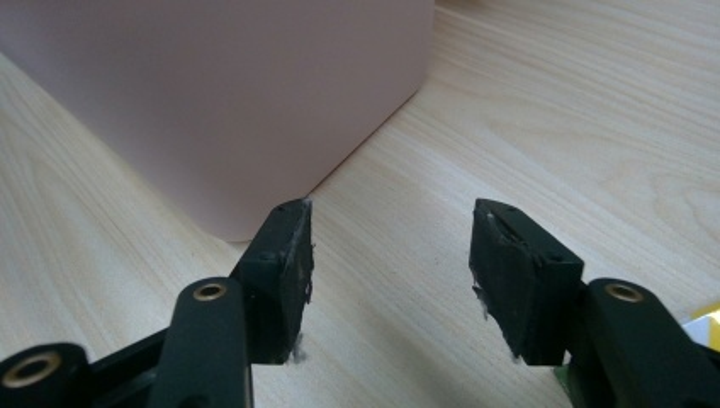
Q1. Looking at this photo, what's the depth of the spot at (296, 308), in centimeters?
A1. 8.4 centimeters

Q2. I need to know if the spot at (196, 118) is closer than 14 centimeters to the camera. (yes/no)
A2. yes

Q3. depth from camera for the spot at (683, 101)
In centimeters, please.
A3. 18.2 centimeters

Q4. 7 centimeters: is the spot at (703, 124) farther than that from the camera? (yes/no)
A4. yes

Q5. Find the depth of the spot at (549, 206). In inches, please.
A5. 6.3 inches

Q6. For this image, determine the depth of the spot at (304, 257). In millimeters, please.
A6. 91 millimeters

